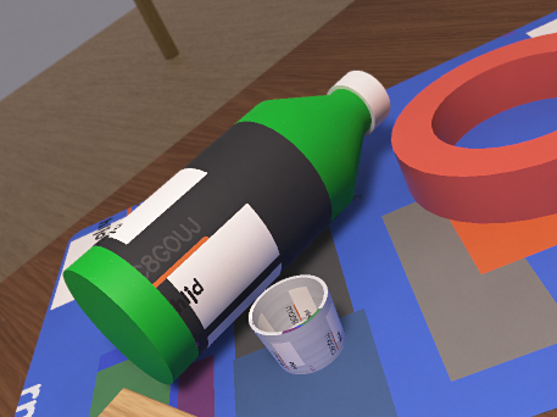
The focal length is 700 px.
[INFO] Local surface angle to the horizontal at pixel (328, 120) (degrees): 57
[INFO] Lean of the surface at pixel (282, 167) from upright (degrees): 34
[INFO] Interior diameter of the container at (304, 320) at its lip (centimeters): 3
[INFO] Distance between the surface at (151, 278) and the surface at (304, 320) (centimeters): 7
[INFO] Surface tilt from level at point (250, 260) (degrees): 89
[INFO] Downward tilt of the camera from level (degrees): 28
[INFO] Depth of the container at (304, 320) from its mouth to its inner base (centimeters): 2
